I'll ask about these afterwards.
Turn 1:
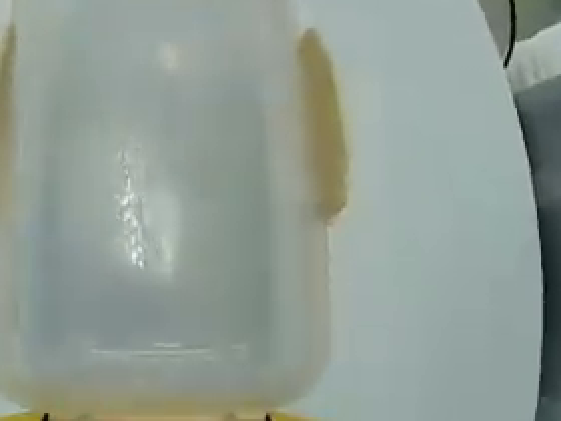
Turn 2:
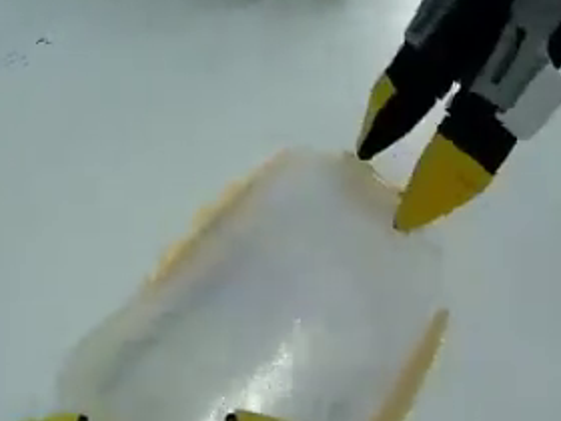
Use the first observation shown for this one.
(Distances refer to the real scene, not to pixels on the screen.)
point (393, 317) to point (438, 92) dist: 15.0 cm
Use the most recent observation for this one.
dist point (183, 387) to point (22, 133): 22.3 cm
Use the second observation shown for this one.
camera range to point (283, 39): 44.2 cm
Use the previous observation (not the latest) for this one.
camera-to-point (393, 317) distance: 22.5 cm
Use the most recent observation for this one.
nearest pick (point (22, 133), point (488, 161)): Point (488, 161)
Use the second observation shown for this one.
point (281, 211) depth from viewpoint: 28.4 cm
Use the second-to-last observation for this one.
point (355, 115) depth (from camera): 24.5 cm
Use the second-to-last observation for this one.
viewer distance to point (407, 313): 22.8 cm
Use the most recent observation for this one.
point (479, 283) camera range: 29.5 cm
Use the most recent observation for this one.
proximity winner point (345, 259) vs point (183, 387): Point (183, 387)
